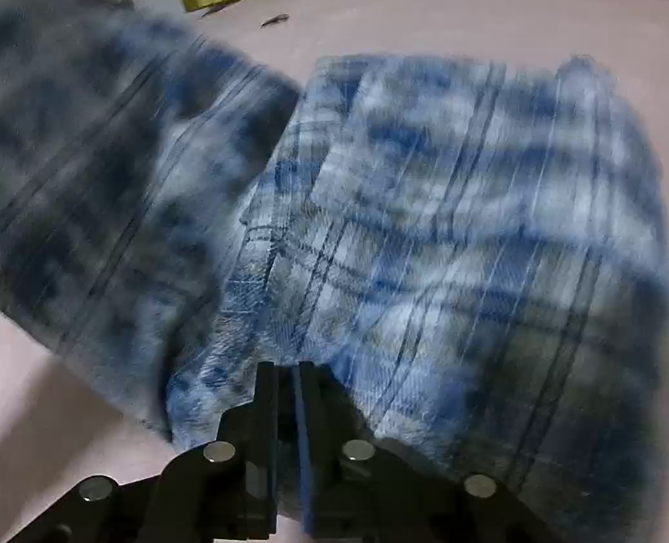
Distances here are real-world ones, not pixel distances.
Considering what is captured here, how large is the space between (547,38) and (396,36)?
18.1 cm

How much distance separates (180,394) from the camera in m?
0.12

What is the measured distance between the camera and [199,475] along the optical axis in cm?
6.4

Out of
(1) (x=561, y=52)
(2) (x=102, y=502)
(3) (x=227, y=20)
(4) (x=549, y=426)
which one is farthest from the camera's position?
(3) (x=227, y=20)

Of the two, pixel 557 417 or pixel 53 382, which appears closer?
pixel 557 417

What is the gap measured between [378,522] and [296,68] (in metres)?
0.47

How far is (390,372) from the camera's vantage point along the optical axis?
0.11m

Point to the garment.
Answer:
[472,228]

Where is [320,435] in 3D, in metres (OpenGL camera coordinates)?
(-0.002, -0.036, -0.082)

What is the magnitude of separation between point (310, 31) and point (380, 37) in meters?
0.16

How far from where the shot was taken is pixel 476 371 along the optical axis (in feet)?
0.33

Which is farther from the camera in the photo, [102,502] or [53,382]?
[53,382]

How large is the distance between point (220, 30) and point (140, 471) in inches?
36.24

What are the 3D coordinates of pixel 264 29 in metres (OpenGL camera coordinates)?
(-0.113, 0.447, -0.623)

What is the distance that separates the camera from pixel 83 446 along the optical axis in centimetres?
17.5

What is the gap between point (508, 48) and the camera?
32.3 cm

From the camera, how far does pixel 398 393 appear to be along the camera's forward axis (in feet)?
0.36

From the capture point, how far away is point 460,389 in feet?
0.33
